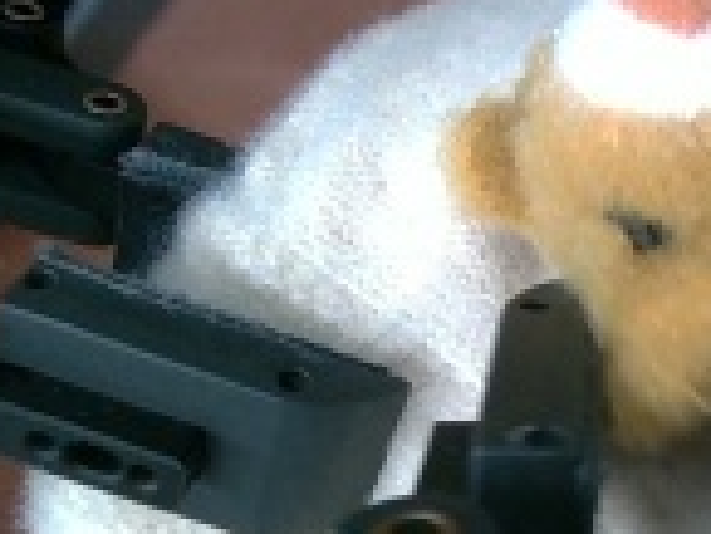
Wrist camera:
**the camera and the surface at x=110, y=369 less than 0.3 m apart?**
Yes.

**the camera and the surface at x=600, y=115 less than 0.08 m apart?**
No.

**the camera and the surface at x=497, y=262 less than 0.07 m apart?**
No.

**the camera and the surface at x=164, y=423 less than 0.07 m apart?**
No.

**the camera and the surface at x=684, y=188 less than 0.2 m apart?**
Yes.

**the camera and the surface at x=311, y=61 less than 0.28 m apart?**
Yes.

